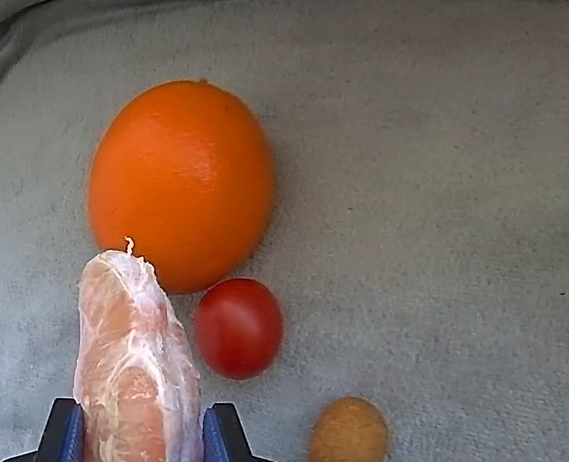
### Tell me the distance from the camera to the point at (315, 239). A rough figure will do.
0.19 metres.

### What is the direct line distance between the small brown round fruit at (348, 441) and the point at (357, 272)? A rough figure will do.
0.06 metres.

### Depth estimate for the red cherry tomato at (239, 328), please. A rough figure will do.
0.16 metres.

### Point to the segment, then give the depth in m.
(135, 420), 0.10 metres

